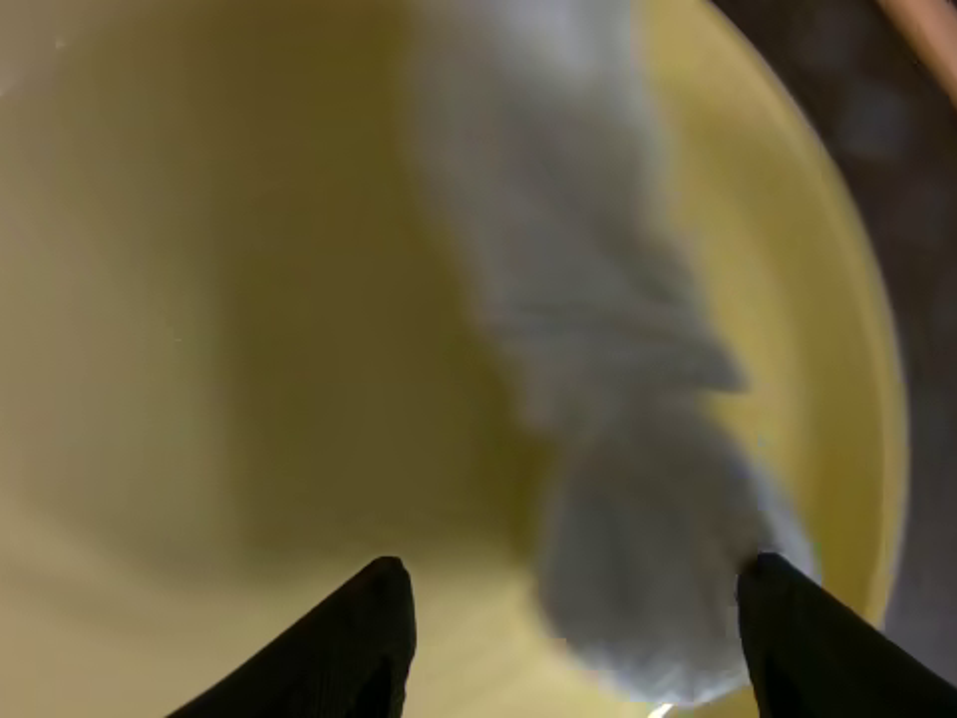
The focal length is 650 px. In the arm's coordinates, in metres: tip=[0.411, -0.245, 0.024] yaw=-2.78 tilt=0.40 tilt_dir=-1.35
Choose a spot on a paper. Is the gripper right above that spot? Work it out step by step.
Paper: at (605, 399)
Spot straight below the gripper: (559, 543)
Gap right in the picture: about 0.008 m
Gap up in the picture: about 0.026 m
Picture right, in the arm's axes = (cos(yaw), sin(yaw)) = (cos(-2.78), sin(-2.78)) = (-0.935, -0.354)
Picture up, in the arm's axes = (-sin(yaw), cos(yaw)) = (0.354, -0.935)
Move = gap right * picture right + gap up * picture up = 0.008 * (-0.935, -0.354) + 0.026 * (0.354, -0.935) = (0.002, -0.027) m
New position = tip + move = (0.411, -0.245) + (0.002, -0.027) = (0.413, -0.272) m
Distance to move = sqrt(0.002^2 + (-0.027)^2) = 0.027 m
Lined up (within 0.02 m)? 0.027 >= 0.02, so no
